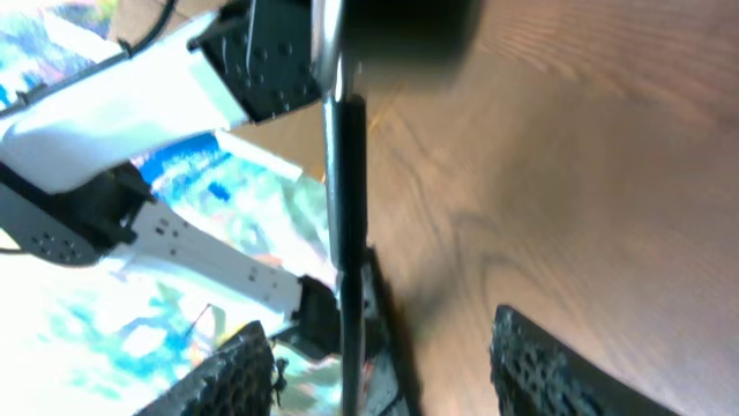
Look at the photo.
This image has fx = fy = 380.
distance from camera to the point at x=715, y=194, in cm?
Depth: 25.8 centimeters.

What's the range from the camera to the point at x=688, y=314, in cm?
It's 24.4 centimeters away.

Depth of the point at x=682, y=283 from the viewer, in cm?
That's 25.4 centimeters.

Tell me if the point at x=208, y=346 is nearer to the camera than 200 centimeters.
Yes.

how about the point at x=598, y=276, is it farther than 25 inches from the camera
No.

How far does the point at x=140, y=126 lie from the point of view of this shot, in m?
Somewhere near 0.260 meters.

